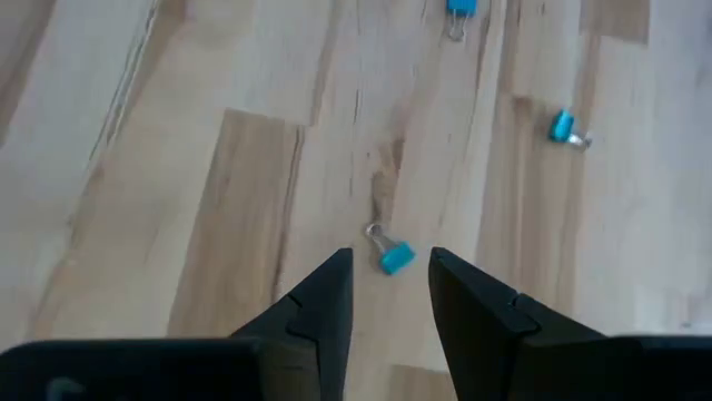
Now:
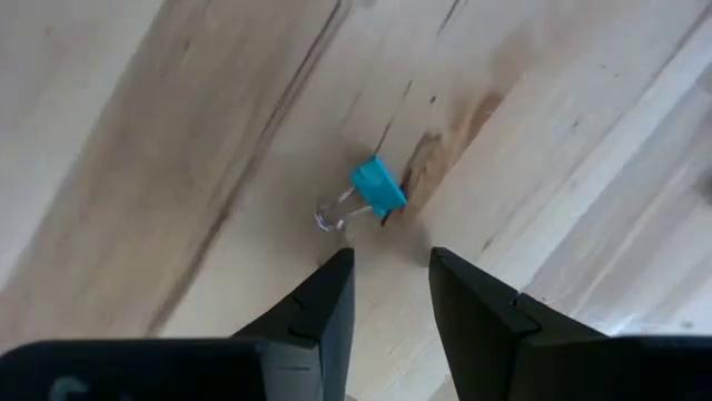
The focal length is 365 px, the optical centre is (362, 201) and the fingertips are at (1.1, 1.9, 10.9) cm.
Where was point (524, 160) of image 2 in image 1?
[434, 164]
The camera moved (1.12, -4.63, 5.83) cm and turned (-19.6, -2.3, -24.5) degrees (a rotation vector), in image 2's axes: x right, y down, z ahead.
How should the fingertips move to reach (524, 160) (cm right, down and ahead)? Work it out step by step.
Same point in image 1: (434, 164)
Lens distortion: small
Corrected for the turn = (434, 164) rotated by (19.6, 2.3, 24.5) degrees = (493, 73)
Disparity in y = 73 - 160 = -87 px
Pixels from centre = 73 - 201 = -128 px
Depth = (focal length * move down - pixels from centre * move ahead) / disparity = (365 * (-4.63) - (-128) * 5.83) / (-87) = (-1689.95 - (-746.24)) / (-87) = -943.71 / (-87) = 10.8 cm
Right of the camera = (x - centre x) * depth / focal length = (524 - 362) * 10.8 / 365 = 4.8 cm
Down from the camera = (y - centre y) * depth / focal length = (160 - 201) * 10.8 / 365 = -1.2 cm
From the fingertips = (right, down, depth) - fingertips = (4.8, -1.2, 10.8) - (1.1, 1.9, 10.9) = (3.7, -3.1, -0.1) cm
If I closed now, would that point be between the fingertips? no
